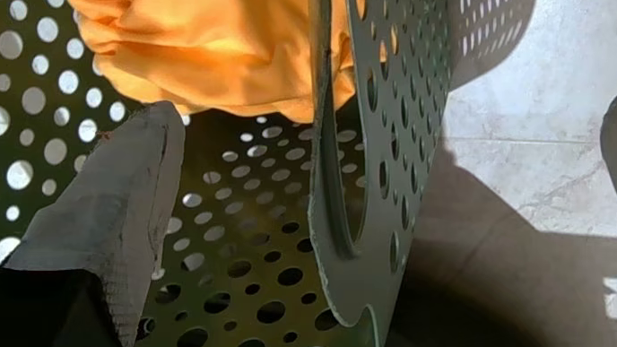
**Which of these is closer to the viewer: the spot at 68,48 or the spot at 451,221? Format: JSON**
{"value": "spot at 68,48"}

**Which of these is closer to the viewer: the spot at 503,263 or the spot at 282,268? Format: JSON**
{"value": "spot at 282,268"}

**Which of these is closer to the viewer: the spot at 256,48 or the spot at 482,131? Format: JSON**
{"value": "spot at 256,48"}

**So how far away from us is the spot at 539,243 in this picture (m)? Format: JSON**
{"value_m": 0.548}

